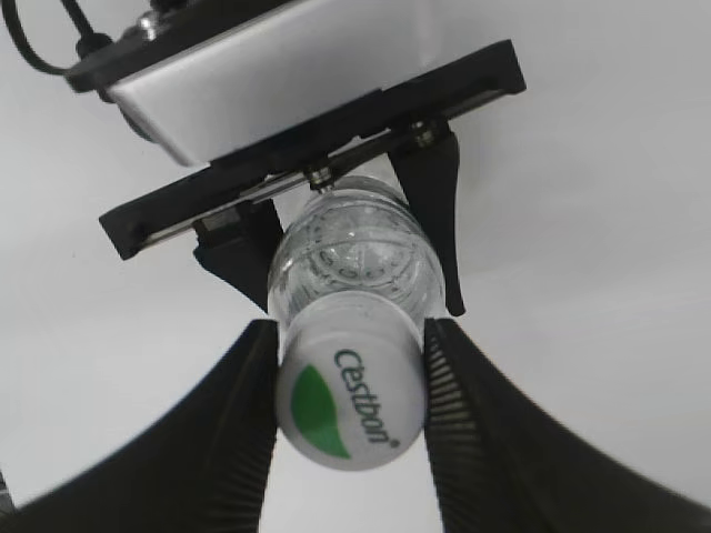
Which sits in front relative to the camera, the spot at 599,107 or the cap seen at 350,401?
the cap seen at 350,401
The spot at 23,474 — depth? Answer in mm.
About 300 millimetres.
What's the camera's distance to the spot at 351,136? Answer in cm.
Roughly 17.8 centimetres.
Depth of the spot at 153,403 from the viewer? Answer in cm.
29.4 centimetres or so.
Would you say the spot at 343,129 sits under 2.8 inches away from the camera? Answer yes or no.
no
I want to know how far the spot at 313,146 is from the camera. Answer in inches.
Depth: 6.5 inches.
